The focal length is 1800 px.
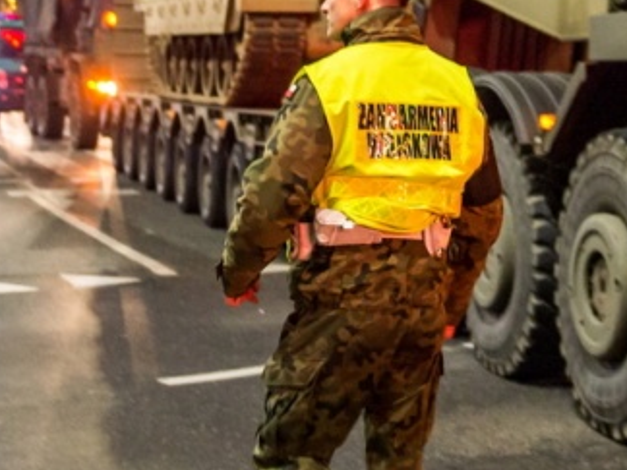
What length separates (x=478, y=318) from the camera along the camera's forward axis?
9.27 metres

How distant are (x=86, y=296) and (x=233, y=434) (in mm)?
4316

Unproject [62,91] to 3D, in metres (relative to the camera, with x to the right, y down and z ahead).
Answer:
(-3.97, -2.28, 28.83)

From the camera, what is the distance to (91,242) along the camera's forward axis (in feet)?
49.0

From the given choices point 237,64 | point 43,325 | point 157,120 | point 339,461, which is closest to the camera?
point 339,461

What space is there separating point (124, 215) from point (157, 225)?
0.93m

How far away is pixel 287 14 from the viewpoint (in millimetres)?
16145

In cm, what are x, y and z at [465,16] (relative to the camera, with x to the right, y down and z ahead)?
(85, -123, 1004)

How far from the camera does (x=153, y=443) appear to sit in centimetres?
757

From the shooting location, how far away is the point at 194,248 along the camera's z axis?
582 inches

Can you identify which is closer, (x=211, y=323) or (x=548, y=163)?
(x=548, y=163)

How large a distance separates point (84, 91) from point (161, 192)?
745 centimetres

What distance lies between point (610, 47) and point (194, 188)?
1042 cm

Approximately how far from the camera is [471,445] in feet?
24.7

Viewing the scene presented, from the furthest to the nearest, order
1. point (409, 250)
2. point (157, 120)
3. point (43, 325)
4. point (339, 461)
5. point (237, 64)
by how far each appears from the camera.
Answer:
1. point (157, 120)
2. point (237, 64)
3. point (43, 325)
4. point (339, 461)
5. point (409, 250)

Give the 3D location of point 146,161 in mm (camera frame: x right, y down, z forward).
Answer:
(-1887, -834, 20484)

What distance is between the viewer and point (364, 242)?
4.60 meters

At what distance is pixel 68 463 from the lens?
7220 mm

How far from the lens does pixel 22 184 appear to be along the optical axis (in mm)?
20481

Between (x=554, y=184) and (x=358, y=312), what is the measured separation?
14.1ft

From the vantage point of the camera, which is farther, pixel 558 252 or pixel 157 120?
pixel 157 120

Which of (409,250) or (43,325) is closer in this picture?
(409,250)

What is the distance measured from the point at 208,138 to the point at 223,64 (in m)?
0.80
